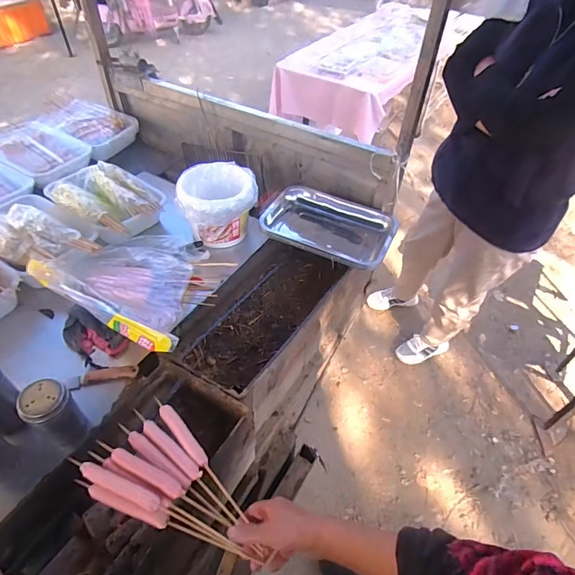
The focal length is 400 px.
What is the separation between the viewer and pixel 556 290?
191.2 cm

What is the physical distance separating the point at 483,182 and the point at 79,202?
952 mm

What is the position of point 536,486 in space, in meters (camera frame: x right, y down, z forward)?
(0.823, 0.657, 1.320)

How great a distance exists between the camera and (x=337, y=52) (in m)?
1.965

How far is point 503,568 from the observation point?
32.1 cm

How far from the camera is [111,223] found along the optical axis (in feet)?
2.924

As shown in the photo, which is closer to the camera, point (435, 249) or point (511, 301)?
point (435, 249)

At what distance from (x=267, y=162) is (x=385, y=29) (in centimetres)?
174.5

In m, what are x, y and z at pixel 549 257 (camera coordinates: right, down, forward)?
(1.338, -0.154, 2.037)

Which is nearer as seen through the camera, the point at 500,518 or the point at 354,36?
the point at 500,518

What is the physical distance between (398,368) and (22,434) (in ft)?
4.221

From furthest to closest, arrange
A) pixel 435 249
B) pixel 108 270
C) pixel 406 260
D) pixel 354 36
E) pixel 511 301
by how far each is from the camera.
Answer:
pixel 354 36, pixel 511 301, pixel 406 260, pixel 435 249, pixel 108 270

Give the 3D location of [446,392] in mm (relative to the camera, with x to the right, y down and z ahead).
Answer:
(615, 403, 1541)

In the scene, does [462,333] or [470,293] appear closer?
[470,293]

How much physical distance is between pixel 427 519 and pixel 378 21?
8.482 feet

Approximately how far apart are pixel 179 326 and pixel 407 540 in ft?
1.772

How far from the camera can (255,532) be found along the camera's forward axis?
0.505 meters

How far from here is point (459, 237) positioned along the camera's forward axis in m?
1.185

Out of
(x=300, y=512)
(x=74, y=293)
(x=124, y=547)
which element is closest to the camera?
(x=300, y=512)

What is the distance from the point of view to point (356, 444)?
4.661ft

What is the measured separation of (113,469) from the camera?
57.7 cm

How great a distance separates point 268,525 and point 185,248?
622 millimetres

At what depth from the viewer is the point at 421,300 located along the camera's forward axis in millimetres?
1845
